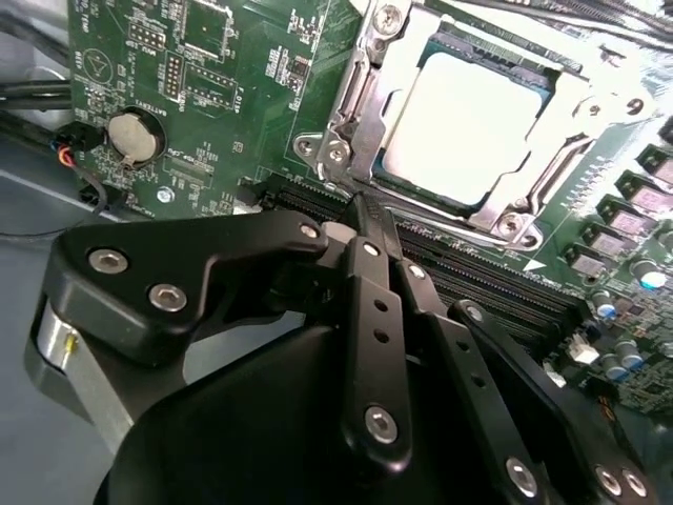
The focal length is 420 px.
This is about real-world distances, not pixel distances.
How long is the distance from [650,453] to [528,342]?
7.3 centimetres

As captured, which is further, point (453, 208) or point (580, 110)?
point (453, 208)

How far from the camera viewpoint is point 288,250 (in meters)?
0.104

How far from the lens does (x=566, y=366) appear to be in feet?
0.566

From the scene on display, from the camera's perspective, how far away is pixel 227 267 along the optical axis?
9.1cm

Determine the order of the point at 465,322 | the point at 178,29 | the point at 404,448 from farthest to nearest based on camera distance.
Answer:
the point at 178,29 → the point at 465,322 → the point at 404,448

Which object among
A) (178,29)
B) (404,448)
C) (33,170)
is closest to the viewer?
(404,448)

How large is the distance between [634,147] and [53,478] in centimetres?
20.4

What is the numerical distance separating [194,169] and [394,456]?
0.148m

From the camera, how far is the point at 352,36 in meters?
0.136

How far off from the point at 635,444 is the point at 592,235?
0.349ft

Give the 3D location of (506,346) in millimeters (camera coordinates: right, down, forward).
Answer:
(46, 26, 112)

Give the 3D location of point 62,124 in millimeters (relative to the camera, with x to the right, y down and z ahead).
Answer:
(-128, -58, 193)

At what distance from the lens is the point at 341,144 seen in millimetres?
150

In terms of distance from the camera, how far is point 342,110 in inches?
5.67

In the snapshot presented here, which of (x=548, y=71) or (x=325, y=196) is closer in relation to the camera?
(x=548, y=71)

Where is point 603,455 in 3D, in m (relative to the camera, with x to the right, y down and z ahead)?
(0.056, 0.043, 0.086)

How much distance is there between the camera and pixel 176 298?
74mm

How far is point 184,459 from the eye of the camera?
5.5 cm

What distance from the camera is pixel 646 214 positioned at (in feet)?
0.489

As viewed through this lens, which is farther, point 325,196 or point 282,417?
point 325,196

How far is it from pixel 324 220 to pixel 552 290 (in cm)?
10.0

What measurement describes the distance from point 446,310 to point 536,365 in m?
0.027
